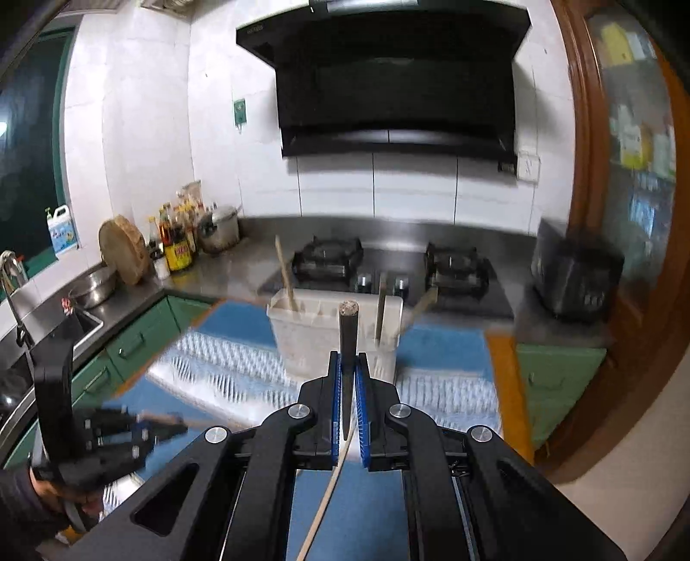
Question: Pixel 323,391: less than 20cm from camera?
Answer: Yep

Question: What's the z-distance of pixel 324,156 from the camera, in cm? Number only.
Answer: 98.6

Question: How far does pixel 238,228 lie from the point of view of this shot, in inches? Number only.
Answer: 48.7

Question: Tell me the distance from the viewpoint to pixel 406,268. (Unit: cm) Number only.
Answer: 88.1

